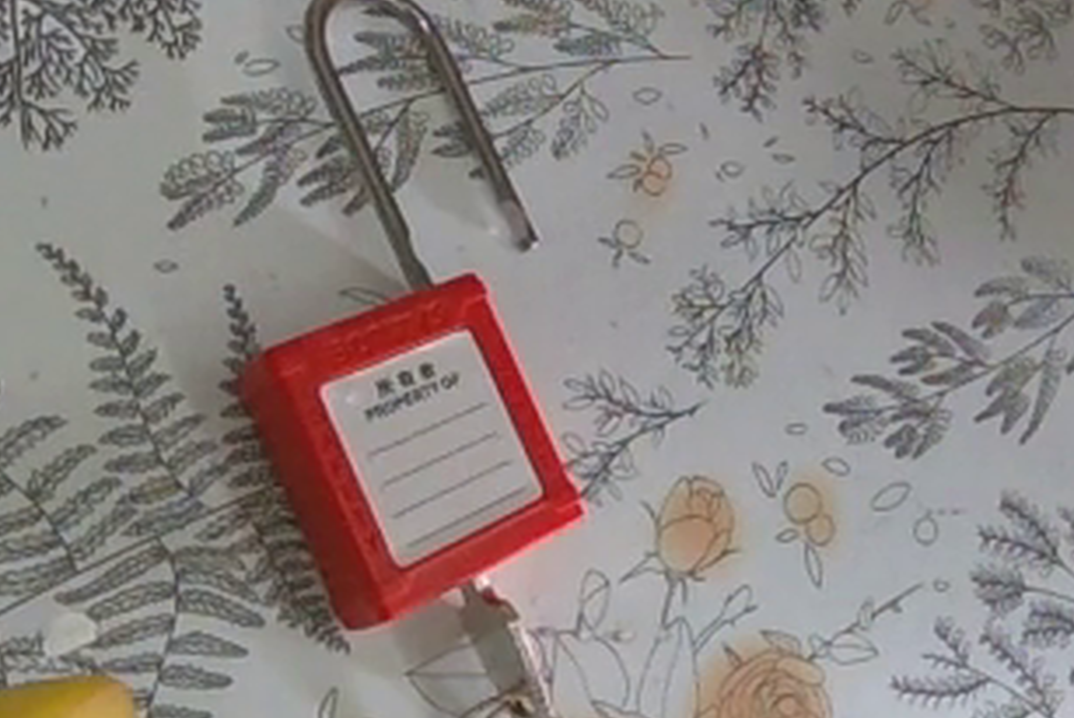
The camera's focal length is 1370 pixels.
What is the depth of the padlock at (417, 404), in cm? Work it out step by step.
Actual size ~ 4.2 cm
Edge pixels: (259, 431), (525, 386)
Size in pixels = sqrt((525 - 259)**2 + (431 - 386)**2) = 270 px
Distance = focal length * actual size / size in pixels = 1370 * 4.2 / 270 = 21.3 cm
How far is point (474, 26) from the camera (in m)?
0.262
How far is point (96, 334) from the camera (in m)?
0.210
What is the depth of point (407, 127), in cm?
24.8
